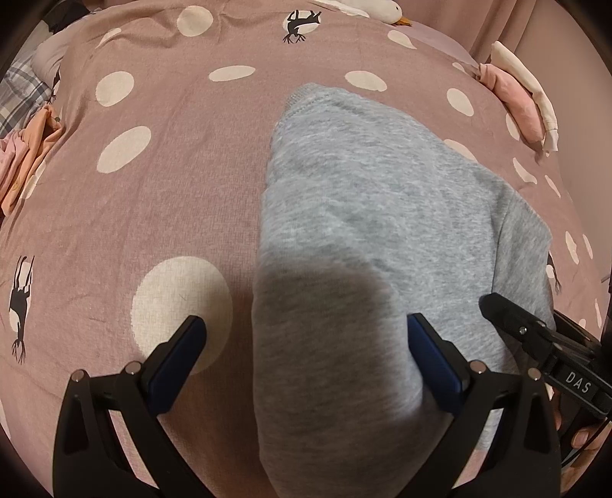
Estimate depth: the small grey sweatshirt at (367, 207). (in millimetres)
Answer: about 92mm
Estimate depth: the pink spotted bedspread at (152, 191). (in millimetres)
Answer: about 149mm
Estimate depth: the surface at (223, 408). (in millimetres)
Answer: about 96mm
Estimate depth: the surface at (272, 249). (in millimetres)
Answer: about 89mm
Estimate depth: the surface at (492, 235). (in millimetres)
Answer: about 123mm
